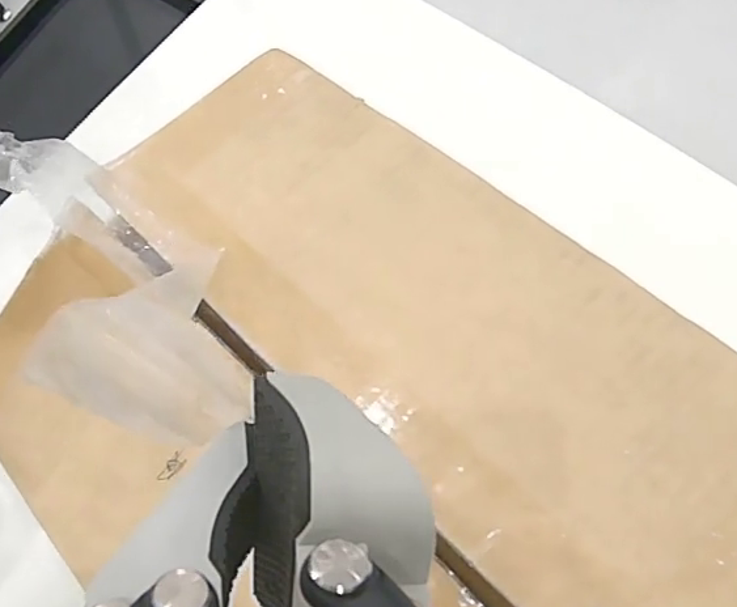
<question>Find the distance between the surface at (159, 534) and the surface at (656, 360). No need to be exact.</question>
<answer>Somewhere around 19 cm.</answer>
<question>Say whether the surface at (107, 192) is located less than 60 cm from the camera that shot this.</question>
<answer>yes</answer>
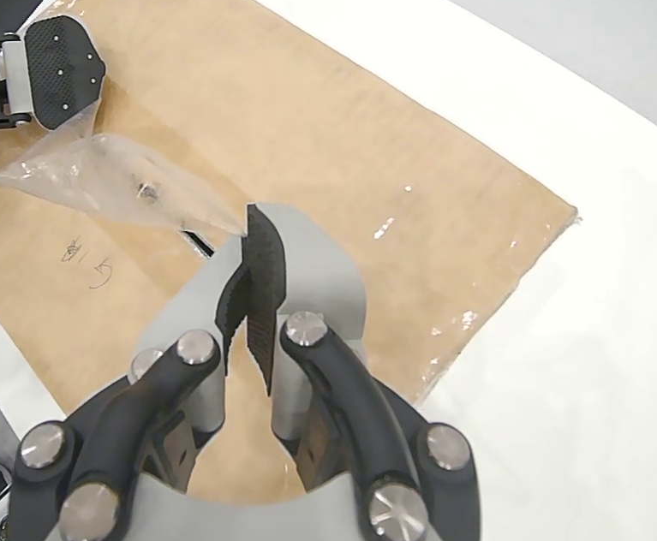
<question>Find the distance between the surface at (190, 84) and the surface at (84, 21). No need to be exact.</question>
<answer>Somewhere around 9 cm.</answer>
<question>Say whether the surface at (81, 101) is located less than 9 cm from the camera that shot this.</question>
<answer>no</answer>
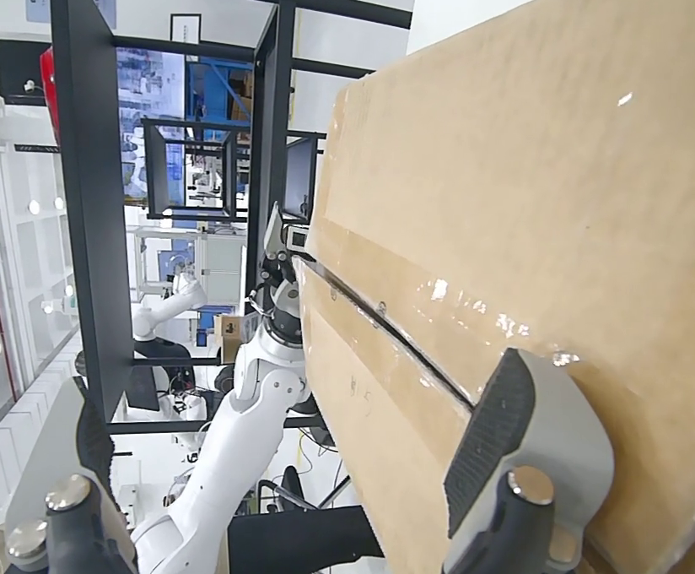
<question>Find the distance between the surface at (153, 88) and the surface at (514, 378). No need to be exact.</question>
<answer>Somewhere around 410 cm.</answer>
<question>Say whether the surface at (514, 378) is located less than 20 cm from the camera that shot this.</question>
<answer>yes</answer>
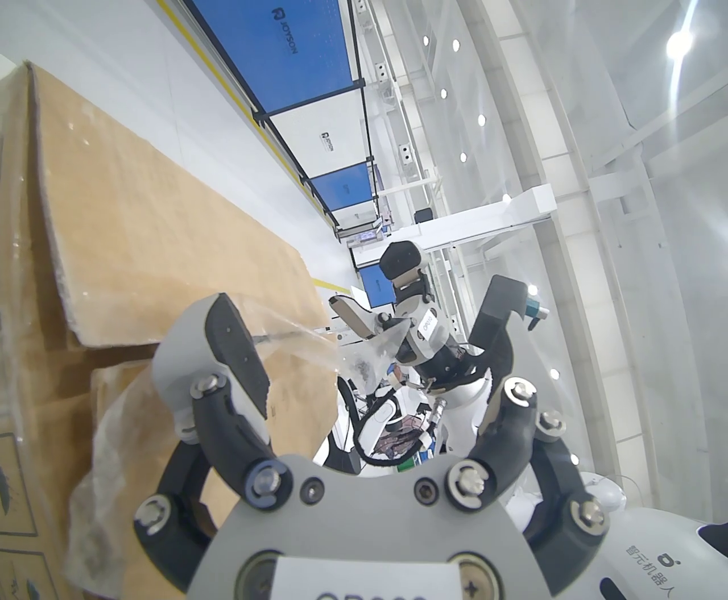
<question>Find the distance between the surface at (252, 90) and the surface at (666, 227). No need to be exact.</question>
<answer>Somewhere around 545 cm.</answer>
<question>Say whether the surface at (517, 186) is located less than 700 cm from the camera that shot this.</question>
<answer>yes</answer>
